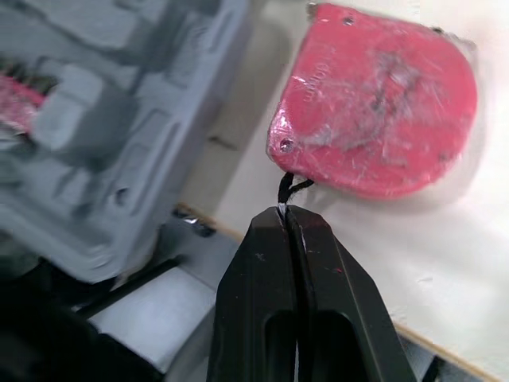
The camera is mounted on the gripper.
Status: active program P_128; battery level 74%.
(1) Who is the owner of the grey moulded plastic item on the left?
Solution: The photo does not show who owns it.
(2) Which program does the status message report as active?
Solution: Program P_128.
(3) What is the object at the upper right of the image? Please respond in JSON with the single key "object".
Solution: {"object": "tape measure"}
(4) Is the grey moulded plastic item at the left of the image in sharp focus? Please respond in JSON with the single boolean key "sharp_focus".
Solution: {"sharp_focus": false}
(5) How wide do my fingers need to spread to hold the red rounded tape measure seen at (382, 120), in cm?
Solution: 5.6
